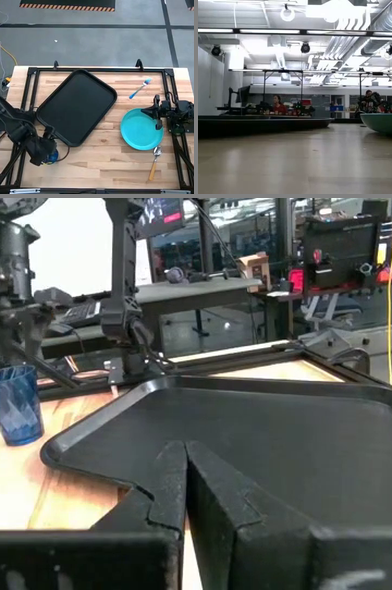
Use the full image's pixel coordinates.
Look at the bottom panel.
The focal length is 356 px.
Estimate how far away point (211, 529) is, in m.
0.075
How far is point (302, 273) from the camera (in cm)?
240.3
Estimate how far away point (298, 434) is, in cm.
47.7
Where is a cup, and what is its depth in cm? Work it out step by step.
Location: (16, 405)
Endpoints: (3, 368), (28, 443)
Apparent span = √((28 - 3)² + (443 - 368)²) = 79 px
Physical span ≈ 13.1 cm
Depth = focal length × physical span / apparent span = 356 × 13.1 / 79 = 59.0 cm
